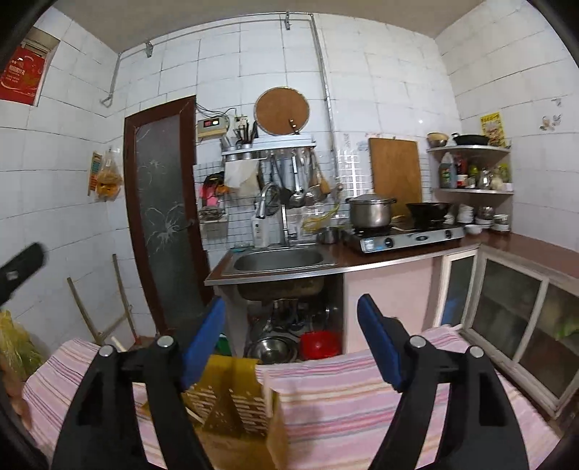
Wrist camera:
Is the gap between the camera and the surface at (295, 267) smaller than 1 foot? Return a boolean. False
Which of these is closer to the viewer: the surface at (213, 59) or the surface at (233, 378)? The surface at (233, 378).
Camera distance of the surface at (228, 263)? Roughly 3.8 feet.
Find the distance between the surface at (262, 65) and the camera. Roughly 4.1 feet.
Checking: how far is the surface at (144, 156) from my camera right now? Roughly 4.4 feet.
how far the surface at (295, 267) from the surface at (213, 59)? Roughly 5.3 feet.
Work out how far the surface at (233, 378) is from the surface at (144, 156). Roughly 5.7 feet.
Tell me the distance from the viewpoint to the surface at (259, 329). Roughly 4.3 feet.
